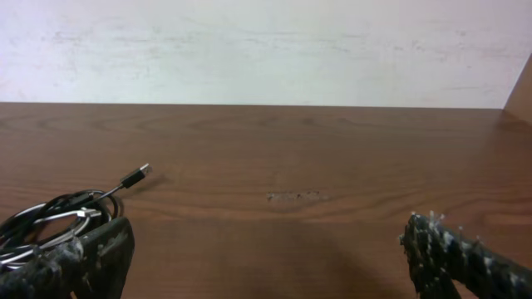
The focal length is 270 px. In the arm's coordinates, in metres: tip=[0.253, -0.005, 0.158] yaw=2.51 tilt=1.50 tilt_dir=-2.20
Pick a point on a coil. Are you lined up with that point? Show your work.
Coil: at (57, 218)
Where the gripper would land if lowered vertically: below the image
Gap right in the image ≈ -0.242 m
Gap up in the image ≈ 0.165 m
Image right, in the arm's axes = (cos(yaw), sin(yaw)) = (cos(2.51), sin(2.51)) = (-0.807, 0.590)
Image up, in the arm's axes = (-sin(yaw), cos(yaw)) = (-0.590, -0.807)
Move = gap right × image right + gap up × image up = -0.242 × (-0.807, 0.590) + 0.165 × (-0.590, -0.807) = (0.098, -0.276) m
New position = tip + move = (0.253, -0.005) + (0.098, -0.276) = (0.351, -0.281) m
Length of the move = √(0.098² + (-0.276)²) = 0.293 m
Lined up (within 0.02 m)? 0.293 ≥ 0.02, so no
